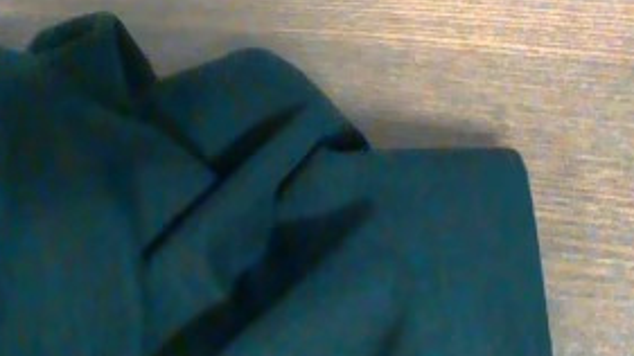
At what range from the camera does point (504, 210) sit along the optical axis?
292mm

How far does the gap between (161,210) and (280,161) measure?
0.175 ft

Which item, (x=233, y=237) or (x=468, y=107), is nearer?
(x=233, y=237)

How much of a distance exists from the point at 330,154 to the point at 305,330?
0.07 metres

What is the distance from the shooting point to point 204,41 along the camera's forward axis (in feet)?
1.16

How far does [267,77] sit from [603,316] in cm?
17.0

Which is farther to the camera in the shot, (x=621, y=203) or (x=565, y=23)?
(x=565, y=23)

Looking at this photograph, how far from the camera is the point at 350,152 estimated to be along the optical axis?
0.30 meters

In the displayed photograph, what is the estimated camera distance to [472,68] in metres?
0.33

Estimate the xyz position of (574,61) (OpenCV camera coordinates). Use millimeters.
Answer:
(113, -51, 325)

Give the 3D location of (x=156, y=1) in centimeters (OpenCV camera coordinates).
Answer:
(-8.0, -8.8, 36.5)

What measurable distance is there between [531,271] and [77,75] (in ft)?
0.68

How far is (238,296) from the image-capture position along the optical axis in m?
0.30

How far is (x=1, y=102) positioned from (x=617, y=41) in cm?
27.5

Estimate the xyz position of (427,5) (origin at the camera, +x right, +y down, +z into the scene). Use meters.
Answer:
(0.051, -0.080, 0.342)

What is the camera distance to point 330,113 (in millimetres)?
312

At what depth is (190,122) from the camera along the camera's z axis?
31.8cm

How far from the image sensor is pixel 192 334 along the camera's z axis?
292 mm

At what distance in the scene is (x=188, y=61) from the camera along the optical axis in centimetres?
35.3

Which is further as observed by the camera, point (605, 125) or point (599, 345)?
point (605, 125)

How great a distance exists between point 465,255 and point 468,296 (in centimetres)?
1.6
